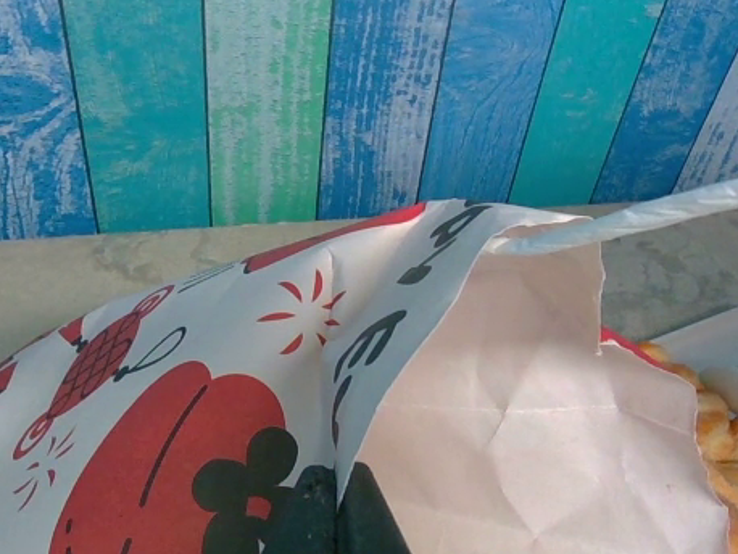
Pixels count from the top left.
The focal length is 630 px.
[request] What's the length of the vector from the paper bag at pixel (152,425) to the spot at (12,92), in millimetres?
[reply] 397 millimetres
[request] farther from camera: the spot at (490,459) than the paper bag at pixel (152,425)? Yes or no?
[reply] yes
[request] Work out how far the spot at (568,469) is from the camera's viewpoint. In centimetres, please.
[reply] 16.9 centimetres
